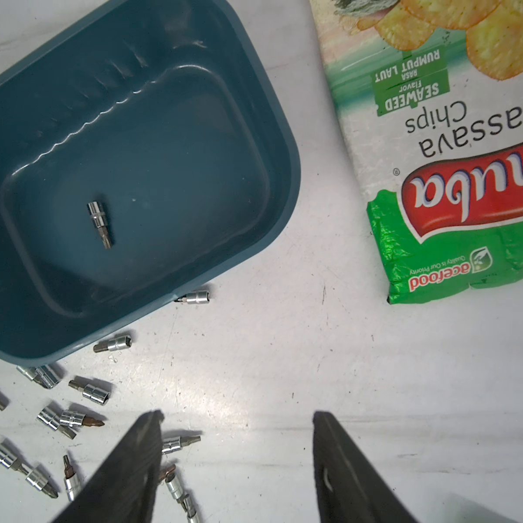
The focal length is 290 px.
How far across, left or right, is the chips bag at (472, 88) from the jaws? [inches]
6.5 in to the right
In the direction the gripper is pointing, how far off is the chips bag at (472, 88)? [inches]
7.0 in
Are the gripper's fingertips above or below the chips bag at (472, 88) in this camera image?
below
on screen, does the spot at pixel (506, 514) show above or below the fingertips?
below
